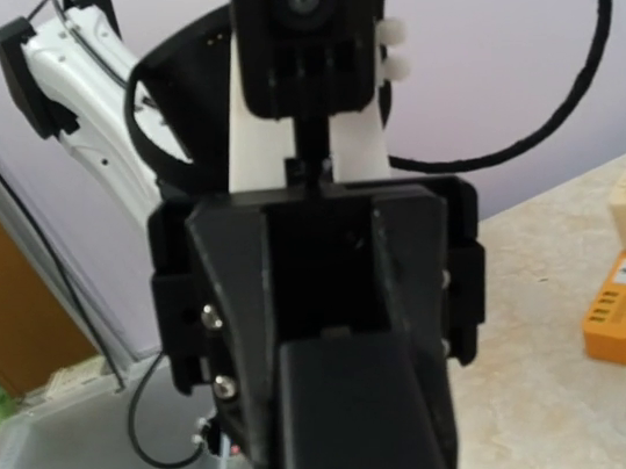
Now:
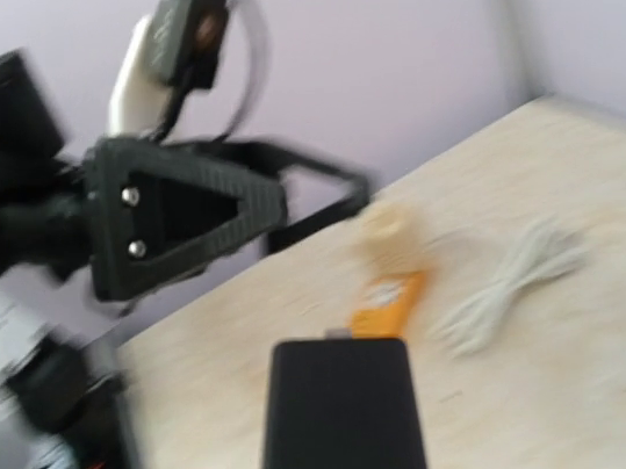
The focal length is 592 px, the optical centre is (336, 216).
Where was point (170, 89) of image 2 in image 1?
moved
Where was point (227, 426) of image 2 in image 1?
hidden
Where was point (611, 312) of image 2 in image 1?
out of view
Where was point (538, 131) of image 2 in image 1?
out of view
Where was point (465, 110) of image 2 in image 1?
out of view
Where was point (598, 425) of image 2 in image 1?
out of view
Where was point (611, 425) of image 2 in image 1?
out of view
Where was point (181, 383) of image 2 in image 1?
hidden
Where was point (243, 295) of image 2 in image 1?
hidden
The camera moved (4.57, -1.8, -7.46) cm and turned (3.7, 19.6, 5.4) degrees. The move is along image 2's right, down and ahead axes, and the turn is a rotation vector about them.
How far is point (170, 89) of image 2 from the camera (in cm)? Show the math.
Match in image 1: it moved, so can't triangulate
Depth: about 28.3 cm
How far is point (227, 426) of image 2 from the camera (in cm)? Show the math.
Match in image 1: hidden, so can't triangulate
Depth: about 56.9 cm
